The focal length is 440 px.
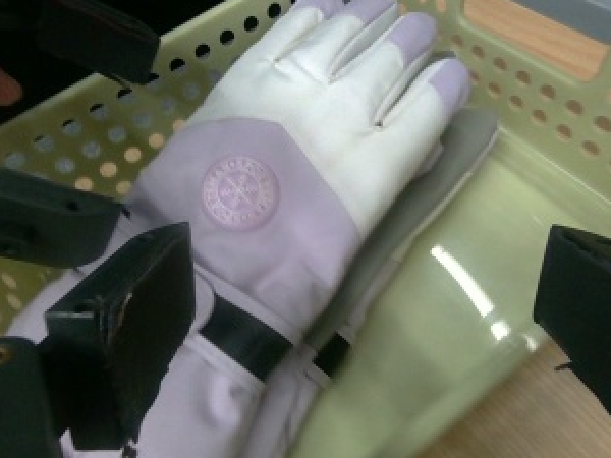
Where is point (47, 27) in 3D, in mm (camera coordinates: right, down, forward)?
(-93, -73, 162)

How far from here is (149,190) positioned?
18.5 cm

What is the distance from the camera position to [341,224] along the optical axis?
16.7 centimetres

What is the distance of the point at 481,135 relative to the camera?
21.9 centimetres

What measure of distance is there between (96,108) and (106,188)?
44 mm

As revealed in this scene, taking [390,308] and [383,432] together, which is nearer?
[383,432]

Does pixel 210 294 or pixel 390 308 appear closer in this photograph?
pixel 210 294

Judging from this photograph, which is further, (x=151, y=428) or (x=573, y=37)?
(x=573, y=37)

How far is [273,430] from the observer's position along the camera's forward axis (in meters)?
0.165

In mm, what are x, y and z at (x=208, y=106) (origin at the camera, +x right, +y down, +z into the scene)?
(-43, -54, 198)

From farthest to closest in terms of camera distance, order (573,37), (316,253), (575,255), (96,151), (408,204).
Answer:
(573,37) → (96,151) → (408,204) → (316,253) → (575,255)

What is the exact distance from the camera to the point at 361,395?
0.187 metres

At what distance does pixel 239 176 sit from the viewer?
0.175 metres

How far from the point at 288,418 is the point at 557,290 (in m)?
0.118

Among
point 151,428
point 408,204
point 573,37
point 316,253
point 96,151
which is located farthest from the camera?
point 573,37

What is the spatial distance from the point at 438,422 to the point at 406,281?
0.356 ft

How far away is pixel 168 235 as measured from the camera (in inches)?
3.36

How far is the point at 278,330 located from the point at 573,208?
0.158m

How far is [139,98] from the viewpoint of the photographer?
225mm

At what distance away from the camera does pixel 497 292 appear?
0.198 metres

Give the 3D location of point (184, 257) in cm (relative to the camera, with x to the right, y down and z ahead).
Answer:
(-2.4, 0.6, 8.8)

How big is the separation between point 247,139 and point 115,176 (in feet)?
0.320

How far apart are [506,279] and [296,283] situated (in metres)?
0.102
